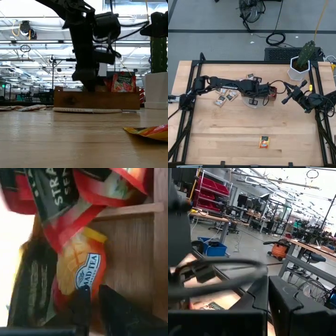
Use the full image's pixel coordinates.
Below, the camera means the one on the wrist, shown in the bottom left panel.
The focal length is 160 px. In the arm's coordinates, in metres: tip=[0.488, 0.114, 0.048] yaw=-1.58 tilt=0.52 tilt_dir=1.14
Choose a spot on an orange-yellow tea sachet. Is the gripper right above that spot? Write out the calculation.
Orange-yellow tea sachet: pixel (81, 269)
Where the gripper would land: (112, 274)
Offset right in the image ~ -0.003 m
Offset up in the image ~ 0.015 m
Image right, in the arm's axes = (cos(yaw), sin(yaw)) = (cos(-1.58), sin(-1.58)) = (-0.009, -1.000)
Image up, in the arm's axes = (-sin(yaw), cos(yaw)) = (1.000, -0.009)
Move = offset right * image right + offset up * image up = -0.003 * (-0.009, -1.000) + 0.015 * (1.000, -0.009) = (0.015, 0.003) m
New position = tip + move = (0.488, 0.114) + (0.015, 0.003) = (0.503, 0.117) m
Distance to move = sqrt(0.015**2 + 0.003**2) = 0.015 m
Lined up (within 0.02 m)? 0.015 < 0.02, so yes
